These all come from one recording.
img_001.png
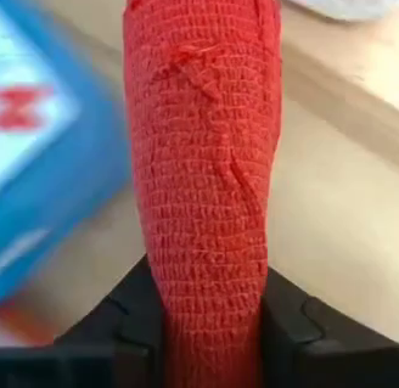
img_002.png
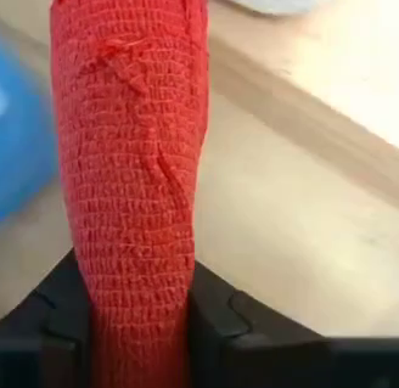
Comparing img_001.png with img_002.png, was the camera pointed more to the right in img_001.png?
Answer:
no
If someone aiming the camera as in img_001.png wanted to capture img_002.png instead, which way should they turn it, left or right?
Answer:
right
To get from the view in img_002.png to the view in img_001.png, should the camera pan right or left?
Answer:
left
